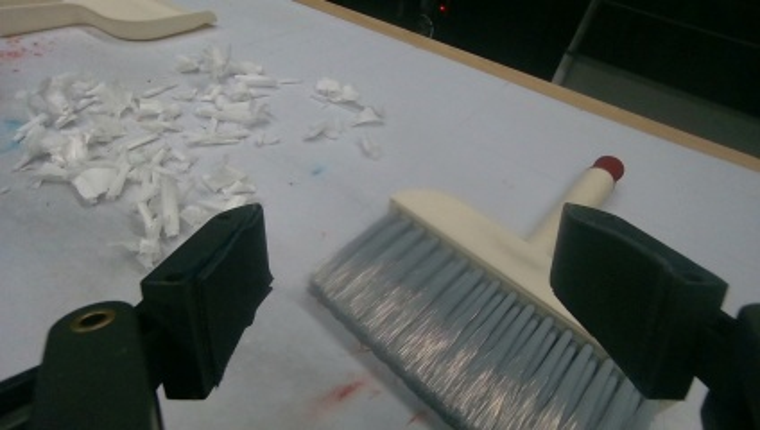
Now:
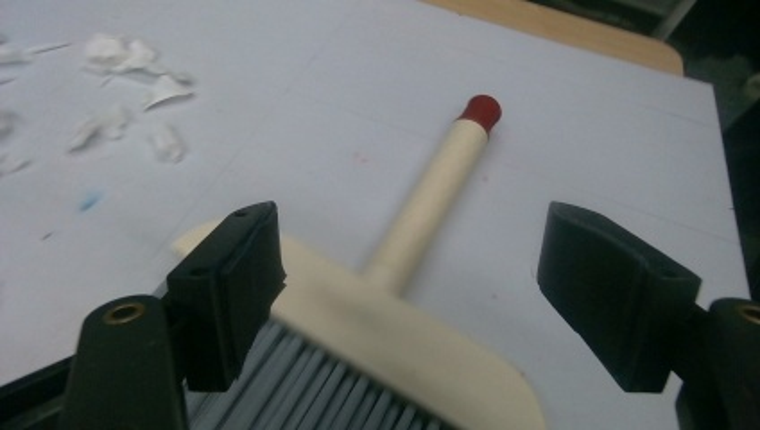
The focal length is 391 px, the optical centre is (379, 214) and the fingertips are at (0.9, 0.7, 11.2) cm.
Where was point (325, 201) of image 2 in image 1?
[483, 204]
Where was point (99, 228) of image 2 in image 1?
[324, 187]
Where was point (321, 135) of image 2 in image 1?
[477, 164]
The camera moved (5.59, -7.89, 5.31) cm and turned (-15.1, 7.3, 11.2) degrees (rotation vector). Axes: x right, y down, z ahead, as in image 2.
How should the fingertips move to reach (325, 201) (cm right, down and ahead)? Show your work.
Match in image 1: (483, 204)
Lens distortion: small
Corrected for the turn = (483, 204) rotated by (15.1, -7.3, -11.2) degrees = (421, 84)
Parallax in y = 84 - 201 = -117 px
Pixels from centre = 84 - 214 = -130 px
Depth = (focal length * move down - pixels from centre * move ahead) / parallax = (391 * (-7.89) - (-130) * 5.31) / (-117) = (-3084.99 - (-690.3)) / (-117) = -2394.69 / (-117) = 20.5 cm
Right of the camera = (x - centre x) * depth / focal length = (325 - 379) * 20.5 / 391 = -2.8 cm
Down from the camera = (y - centre y) * depth / focal length = (201 - 214) * 20.5 / 391 = -0.7 cm
Offset = (right, down, depth) - fingertips = (-2.8, -0.7, 20.5) - (0.9, 0.7, 11.2) = (-3.7, -1.4, 9.3) cm
Is that point where the fingertips would close? no
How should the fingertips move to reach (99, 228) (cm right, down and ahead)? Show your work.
Match in image 1: (324, 187)
Lens distortion: small
Corrected for the turn = (324, 187) rotated by (15.1, -7.3, -11.2) degrees = (253, 95)
Parallax in x = 253 - 99 = 154 px
Pixels from centre = 253 - 379 = -126 px
Depth = (focal length * move right - pixels from centre * move ahead) / parallax = (391 * 5.59 - (-126) * 5.31) / 154 = (2185.69 - (-669.06)) / 154 = 2854.75 / 154 = 18.5 cm
Right of the camera ≈ -13.4 cm
Down from the camera ≈ 0.7 cm
Offset = (right, down, depth) - fingertips = (-13.4, 0.7, 18.5) - (0.9, 0.7, 11.2) = (-14.3, 0.0, 7.3) cm
Is that point where the fingertips would close? no
